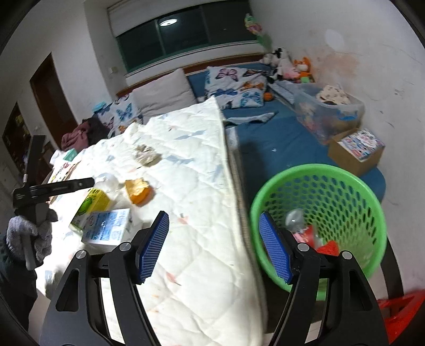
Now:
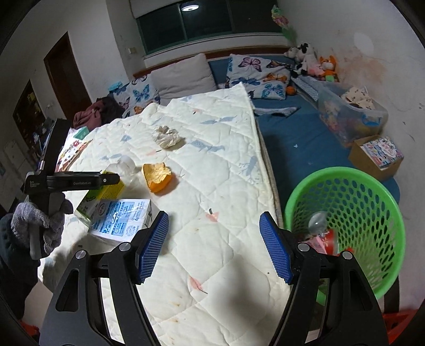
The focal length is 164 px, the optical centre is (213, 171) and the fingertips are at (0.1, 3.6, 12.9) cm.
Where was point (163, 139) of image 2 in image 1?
[141, 157]
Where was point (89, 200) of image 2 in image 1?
[81, 214]
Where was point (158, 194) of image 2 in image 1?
[139, 205]
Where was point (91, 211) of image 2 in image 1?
[83, 224]
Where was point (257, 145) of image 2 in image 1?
[224, 154]
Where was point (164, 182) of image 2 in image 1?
[143, 194]
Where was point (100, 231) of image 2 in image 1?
[91, 238]
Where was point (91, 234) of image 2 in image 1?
[84, 242]
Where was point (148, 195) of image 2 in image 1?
[130, 206]
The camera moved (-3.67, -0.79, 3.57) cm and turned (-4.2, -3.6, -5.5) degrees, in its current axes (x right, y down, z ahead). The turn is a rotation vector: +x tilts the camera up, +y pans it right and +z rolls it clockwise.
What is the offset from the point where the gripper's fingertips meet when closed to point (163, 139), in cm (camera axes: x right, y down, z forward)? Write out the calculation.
In image 1: (141, 157)
Lens distortion: small
Without the rotation = (141, 157) rotated by (4.2, 3.6, 5.5) degrees = (154, 139)
Shift in x = 154 - 163 = -9 px, too small to triangulate
Estimated depth ≈ 33.2 cm
Right of the camera ≈ -10.7 cm
Down from the camera ≈ -6.8 cm
Offset = (right, down, depth) - fingertips = (-10.7, -6.8, 33.2) - (0.1, 3.6, 12.9) = (-10.8, -10.4, 20.3) cm
Is that point where the fingertips would close? no
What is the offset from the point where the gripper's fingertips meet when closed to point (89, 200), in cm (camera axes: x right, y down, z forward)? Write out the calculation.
In image 1: (81, 214)
Lens distortion: too large to triangulate
Estimated depth ≈ 22.1 cm
Right of the camera ≈ -21.5 cm
Down from the camera ≈ 5.0 cm
Offset = (right, down, depth) - fingertips = (-21.5, 5.0, 22.1) - (0.1, 3.6, 12.9) = (-21.6, 1.4, 9.2) cm
Is that point where the fingertips would close? no
